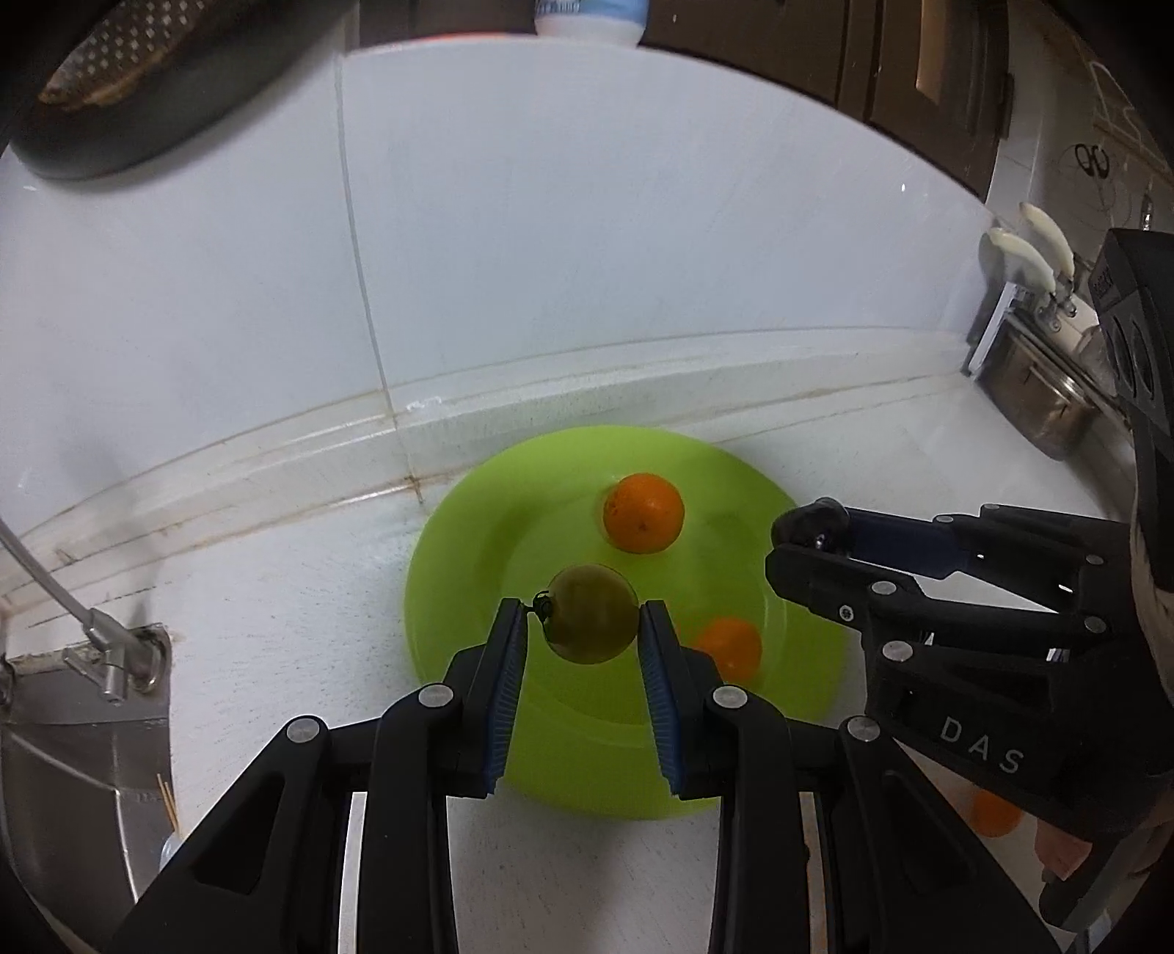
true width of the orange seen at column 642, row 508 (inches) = 1.6
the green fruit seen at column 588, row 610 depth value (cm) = 11.0
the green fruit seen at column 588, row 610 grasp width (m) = 0.026
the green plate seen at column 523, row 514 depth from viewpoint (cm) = 24.3
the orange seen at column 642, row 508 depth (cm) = 21.0
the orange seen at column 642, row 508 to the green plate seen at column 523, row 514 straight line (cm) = 6.9
